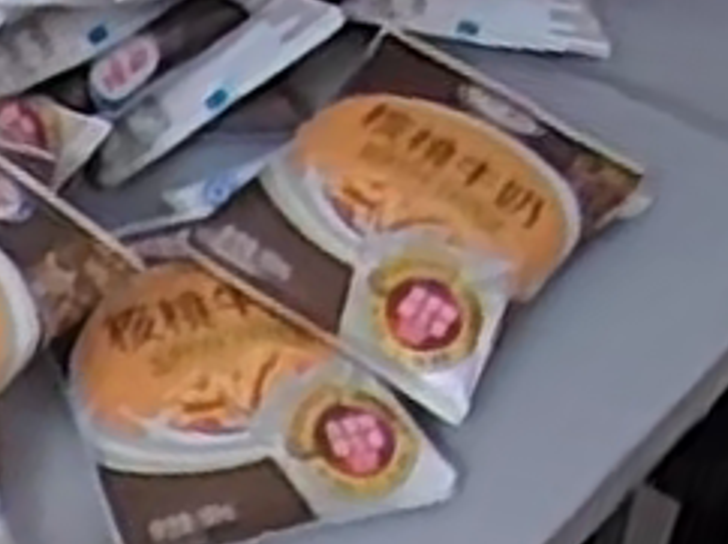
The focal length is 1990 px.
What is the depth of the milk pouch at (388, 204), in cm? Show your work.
Edges: (188, 240), (641, 175)
True size ≈ 14.5 cm
Size in pixels = sqrt((641 - 188)^2 + (240 - 175)^2) = 458 px
Depth = focal length * true size / size in pixels = 1990 * 14.5 / 458 = 63.0 cm
